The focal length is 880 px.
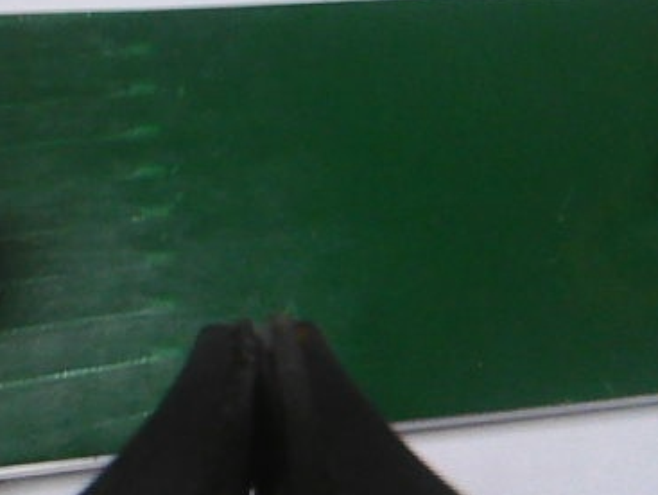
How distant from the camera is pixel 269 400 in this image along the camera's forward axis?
108 mm

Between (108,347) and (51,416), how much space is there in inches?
0.98

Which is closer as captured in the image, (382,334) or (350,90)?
(382,334)

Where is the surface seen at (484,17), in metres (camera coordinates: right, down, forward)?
(0.056, -0.083, 0.317)

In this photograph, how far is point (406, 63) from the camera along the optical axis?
1.003ft

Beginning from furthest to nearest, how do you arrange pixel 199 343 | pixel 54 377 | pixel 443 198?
pixel 443 198, pixel 54 377, pixel 199 343

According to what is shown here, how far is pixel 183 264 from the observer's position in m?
0.270

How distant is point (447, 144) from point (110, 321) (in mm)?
126

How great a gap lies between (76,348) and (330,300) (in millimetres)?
78

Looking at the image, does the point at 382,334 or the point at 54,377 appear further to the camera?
the point at 382,334

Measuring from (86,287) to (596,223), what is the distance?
16.8 cm

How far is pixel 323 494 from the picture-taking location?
7.9 centimetres

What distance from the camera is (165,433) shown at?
8.9 centimetres

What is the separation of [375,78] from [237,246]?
7.8cm

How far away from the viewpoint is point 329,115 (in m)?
0.295

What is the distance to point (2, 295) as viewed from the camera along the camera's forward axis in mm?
256

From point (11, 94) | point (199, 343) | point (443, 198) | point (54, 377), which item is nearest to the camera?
point (199, 343)

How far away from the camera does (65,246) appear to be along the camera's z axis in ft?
0.867

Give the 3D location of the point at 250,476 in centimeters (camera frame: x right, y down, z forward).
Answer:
(-0.9, 2.6, 10.1)

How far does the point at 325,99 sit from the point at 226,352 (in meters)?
0.196

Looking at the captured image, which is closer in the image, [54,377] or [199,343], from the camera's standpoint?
[199,343]

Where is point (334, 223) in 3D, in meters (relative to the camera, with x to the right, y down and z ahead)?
(0.002, -0.008, 0.284)

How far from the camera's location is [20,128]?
272 mm
